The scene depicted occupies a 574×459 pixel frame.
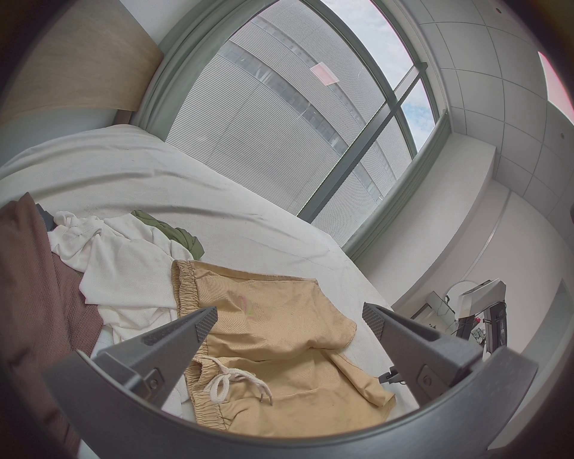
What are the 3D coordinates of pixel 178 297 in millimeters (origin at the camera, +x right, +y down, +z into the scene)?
(-144, 89, 168)

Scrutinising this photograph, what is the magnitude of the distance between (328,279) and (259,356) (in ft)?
1.70

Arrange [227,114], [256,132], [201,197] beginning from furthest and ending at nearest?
[256,132] > [227,114] > [201,197]

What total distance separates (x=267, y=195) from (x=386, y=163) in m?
1.42

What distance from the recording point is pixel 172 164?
554 mm

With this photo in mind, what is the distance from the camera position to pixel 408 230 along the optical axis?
5.485ft

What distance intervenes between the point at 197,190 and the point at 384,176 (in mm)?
1903

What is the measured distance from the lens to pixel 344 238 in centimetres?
191.4

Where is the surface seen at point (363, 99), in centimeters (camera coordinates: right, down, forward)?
(72.7, -124.7, 111.5)

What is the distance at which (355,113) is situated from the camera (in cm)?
117.7

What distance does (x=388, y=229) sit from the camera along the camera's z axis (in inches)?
73.23

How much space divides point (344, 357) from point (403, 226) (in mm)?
2010

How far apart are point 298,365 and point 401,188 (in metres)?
2.08

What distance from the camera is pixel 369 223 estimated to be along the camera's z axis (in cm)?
173.7

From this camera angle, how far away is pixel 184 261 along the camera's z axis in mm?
206

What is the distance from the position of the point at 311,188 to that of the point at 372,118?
3.317 feet

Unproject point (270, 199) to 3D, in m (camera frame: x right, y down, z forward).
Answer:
(-0.154, -0.269, 1.368)

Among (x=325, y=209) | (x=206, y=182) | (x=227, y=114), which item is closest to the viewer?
(x=206, y=182)

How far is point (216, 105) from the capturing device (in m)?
0.81

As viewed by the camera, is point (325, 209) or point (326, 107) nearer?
point (326, 107)

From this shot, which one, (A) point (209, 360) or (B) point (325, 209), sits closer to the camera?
(A) point (209, 360)

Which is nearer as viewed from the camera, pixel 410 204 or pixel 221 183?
pixel 221 183

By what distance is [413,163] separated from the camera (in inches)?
59.38
